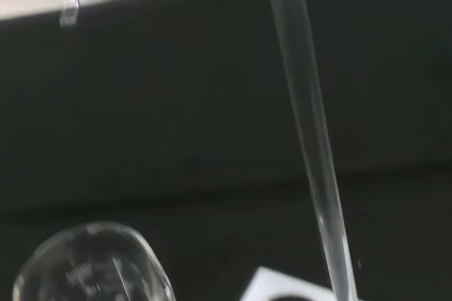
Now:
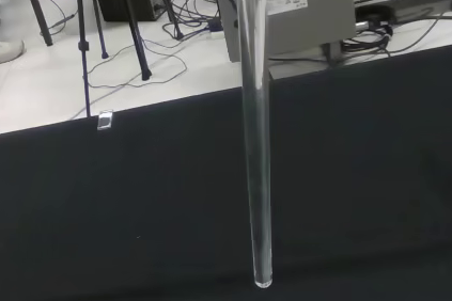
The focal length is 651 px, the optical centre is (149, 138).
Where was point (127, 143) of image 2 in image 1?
[92, 41]
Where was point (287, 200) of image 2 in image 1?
[268, 107]
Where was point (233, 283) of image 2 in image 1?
[193, 201]
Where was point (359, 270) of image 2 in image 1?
[344, 190]
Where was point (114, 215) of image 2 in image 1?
[67, 120]
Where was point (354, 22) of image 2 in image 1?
out of view
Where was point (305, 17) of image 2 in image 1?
out of view
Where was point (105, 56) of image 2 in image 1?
out of view
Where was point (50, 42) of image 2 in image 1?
out of view
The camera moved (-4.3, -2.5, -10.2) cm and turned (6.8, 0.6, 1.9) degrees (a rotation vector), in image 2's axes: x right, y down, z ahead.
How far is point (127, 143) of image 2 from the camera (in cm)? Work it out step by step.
In image 1: (92, 41)
Lens distortion: small
Corrected for the turn = (92, 41) rotated by (-6.8, -0.6, -1.9) degrees = (84, 121)
Shift in x = 84 - 127 = -43 px
Pixels from centre = 84 - 149 = -65 px
Depth = (focal length · move right - pixels from centre · move ahead) / shift = (651 · (-4.3) - (-65) · (-10.2)) / (-43) = (-2799.3 - 663) / (-43) = -3462.3 / (-43) = 80.5 cm
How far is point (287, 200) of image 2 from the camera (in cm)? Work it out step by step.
In image 1: (268, 107)
Lens distortion: small
Corrected for the turn = (268, 107) rotated by (-6.8, -0.6, -1.9) degrees = (261, 181)
Shift in x = 261 - 287 = -26 px
Pixels from centre = 261 - 149 = 112 px
Depth = (focal length · move right - pixels from centre · move ahead) / shift = (651 · (-4.3) - 112 · (-10.2)) / (-26) = (-2799.3 - (-1142.4)) / (-26) = -1656.9 / (-26) = 63.7 cm
